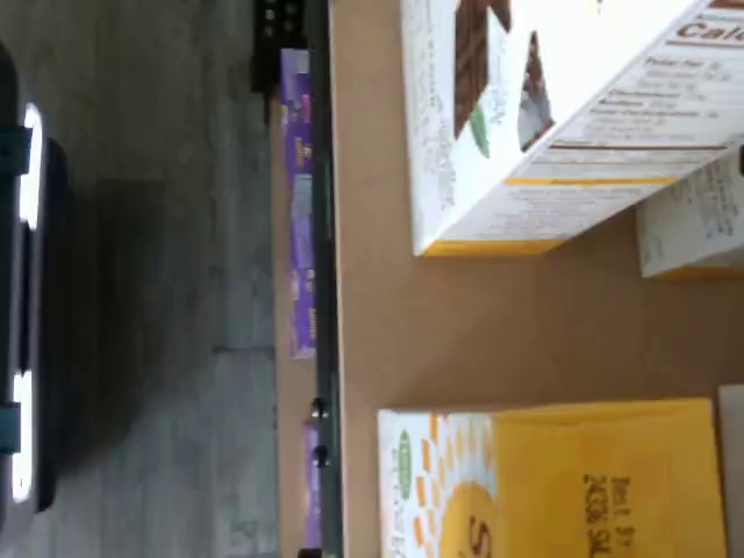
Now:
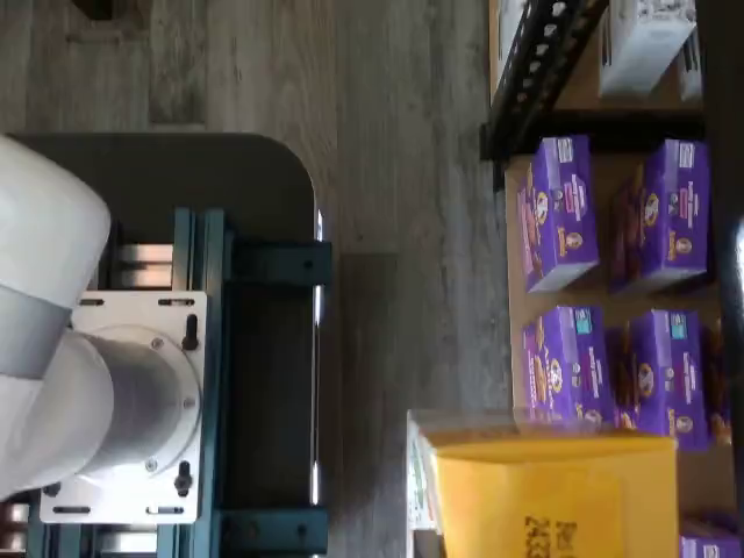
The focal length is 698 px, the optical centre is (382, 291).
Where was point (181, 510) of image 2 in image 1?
out of view
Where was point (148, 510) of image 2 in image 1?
out of view
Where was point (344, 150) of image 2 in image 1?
[104, 73]
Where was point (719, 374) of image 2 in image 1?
hidden
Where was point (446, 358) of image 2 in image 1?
[214, 289]
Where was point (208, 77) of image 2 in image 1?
out of view
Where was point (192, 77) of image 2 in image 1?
out of view
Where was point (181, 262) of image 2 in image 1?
out of view
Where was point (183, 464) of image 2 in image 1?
out of view
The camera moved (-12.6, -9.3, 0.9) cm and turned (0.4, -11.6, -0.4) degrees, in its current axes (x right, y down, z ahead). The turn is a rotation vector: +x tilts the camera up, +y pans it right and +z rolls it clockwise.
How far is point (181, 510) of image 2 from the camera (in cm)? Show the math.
In image 1: out of view, so can't triangulate
Depth ≈ 58.1 cm
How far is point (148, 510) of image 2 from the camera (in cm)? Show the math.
In image 1: out of view, so can't triangulate
Depth ≈ 58.0 cm
